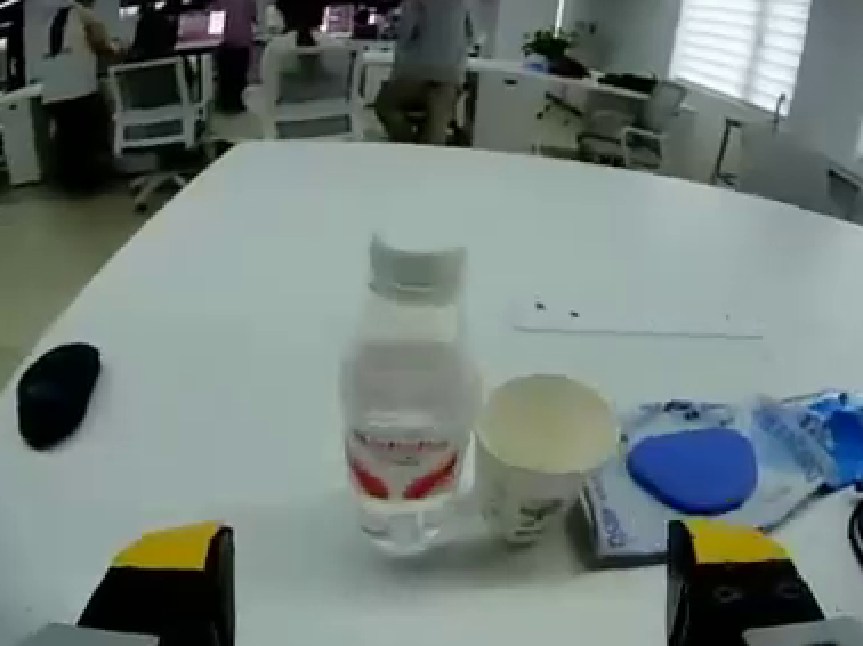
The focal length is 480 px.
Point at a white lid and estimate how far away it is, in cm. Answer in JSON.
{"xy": [405, 268], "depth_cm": 15.0}
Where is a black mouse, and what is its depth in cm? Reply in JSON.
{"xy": [55, 386], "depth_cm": 26.1}
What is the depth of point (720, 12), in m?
3.025
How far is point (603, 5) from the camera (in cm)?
504.0
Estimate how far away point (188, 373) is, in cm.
33.5
